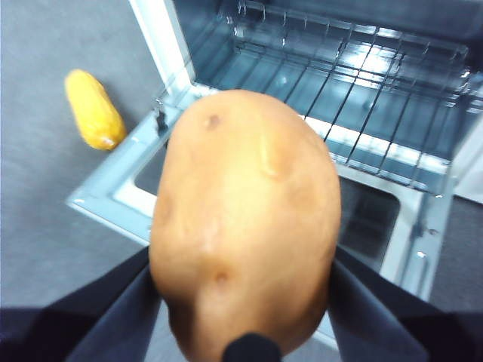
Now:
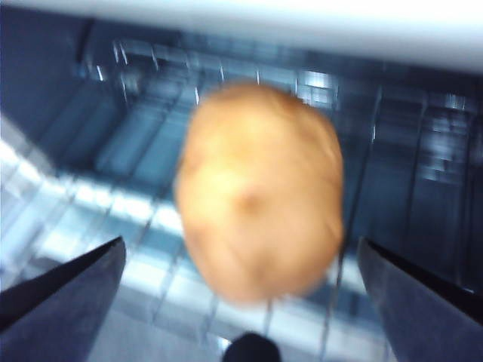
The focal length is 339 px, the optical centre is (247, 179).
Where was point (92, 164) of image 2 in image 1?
[213, 81]
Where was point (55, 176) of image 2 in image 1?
[194, 86]
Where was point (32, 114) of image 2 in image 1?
[193, 40]
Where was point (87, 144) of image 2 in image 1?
[212, 68]
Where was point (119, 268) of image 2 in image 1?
on the gripper
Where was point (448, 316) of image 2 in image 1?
on the gripper
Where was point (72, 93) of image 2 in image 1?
[210, 34]
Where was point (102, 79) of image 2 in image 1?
[224, 29]
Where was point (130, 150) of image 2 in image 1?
[236, 76]
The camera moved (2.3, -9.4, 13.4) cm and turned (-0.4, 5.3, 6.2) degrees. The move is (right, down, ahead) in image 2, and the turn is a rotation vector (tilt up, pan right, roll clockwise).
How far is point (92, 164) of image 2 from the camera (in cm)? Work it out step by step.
In image 1: (213, 81)
Lens distortion: small
Without the rotation = (213, 81) rotated by (0.4, -5.3, -6.2) degrees = (170, 83)
Parallax in y = 83 - 164 = -81 px
Pixels from centre = 83 - 179 = -96 px
Depth = (focal length * move down - pixels from centre * move ahead) / parallax = (339 * (-9.4) - (-96) * 13.4) / (-81) = (-3186.6 - (-1286.4)) / (-81) = -1900.2 / (-81) = 23.5 cm
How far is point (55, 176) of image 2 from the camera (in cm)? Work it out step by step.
In image 1: (194, 86)
Lens distortion: small
Without the rotation = (194, 86) rotated by (0.4, -5.3, -6.2) degrees = (151, 90)
Parallax in x = 151 - 55 = 96 px
Pixels from centre = 151 - 247 = -96 px
Depth = (focal length * move right - pixels from centre * move ahead) / parallax = (339 * 2.3 - (-96) * 13.4) / 96 = (779.7 - (-1286.4)) / 96 = 2066.1 / 96 = 21.5 cm
